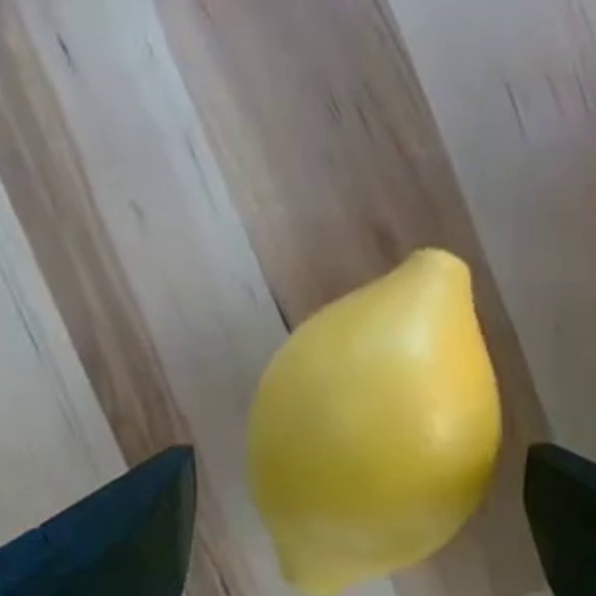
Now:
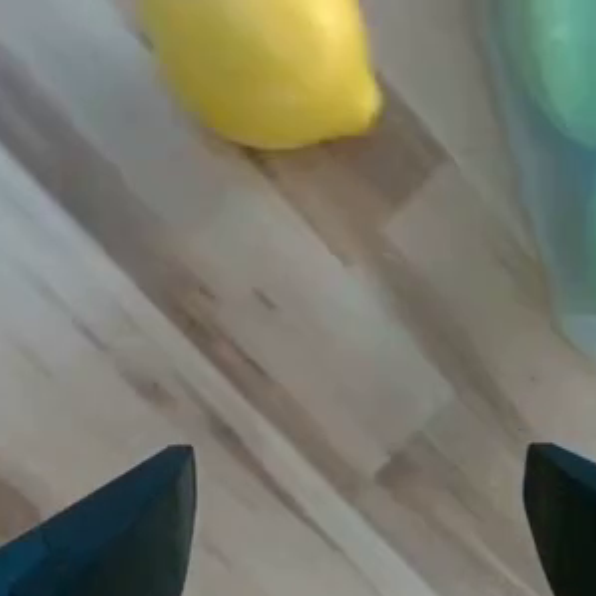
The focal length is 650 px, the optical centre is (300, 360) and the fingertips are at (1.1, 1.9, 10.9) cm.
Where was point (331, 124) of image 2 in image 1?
[425, 551]
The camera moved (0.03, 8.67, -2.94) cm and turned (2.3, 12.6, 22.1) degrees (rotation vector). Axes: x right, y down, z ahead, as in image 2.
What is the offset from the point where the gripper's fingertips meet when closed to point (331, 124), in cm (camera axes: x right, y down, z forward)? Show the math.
Match in image 1: (425, 551)
Lens distortion: small
Without the rotation = (425, 551) rotated by (-2.3, -12.6, -22.1) degrees = (351, 540)
Disparity in y = 540 - 124 = 416 px
Pixels from centre = 540 - 360 = 180 px
Depth = (focal length × move down - pixels from centre × move ahead) / disparity = (650 × 8.67 - 180 × (-2.94)) / 416 = (5635.5 - (-529.2)) / 416 = 6164.7 / 416 = 14.8 cm
Right of the camera = (x - centre x) × depth / focal length = (331 - 300) × 14.8 / 650 = 0.7 cm
Down from the camera = (y - centre y) × depth / focal length = (124 - 360) × 14.8 / 650 = -5.4 cm
From the fingertips = (right, down, depth) - fingertips = (0.7, -5.4, 14.8) - (1.1, 1.9, 10.9) = (-0.4, -7.3, 3.9) cm
Between the fingers? no
